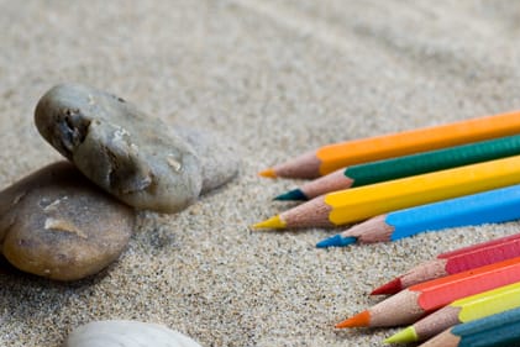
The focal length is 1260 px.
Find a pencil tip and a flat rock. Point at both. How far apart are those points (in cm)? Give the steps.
Pencil tip: pixel (336, 241), depth ≈ 29.5 cm
Flat rock: pixel (120, 147), depth ≈ 28.7 cm
Offset in the image plane ≈ 5.4 cm
Depth offset = 29.5 - 28.7 = 0.8 cm
Straight-line distance = √(offset in the image plane² + depth offset²) = √(5.4² + 0.8²) = 5.5 cm
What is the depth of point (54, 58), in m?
0.382
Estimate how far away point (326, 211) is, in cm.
29.8
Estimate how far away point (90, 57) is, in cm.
38.4
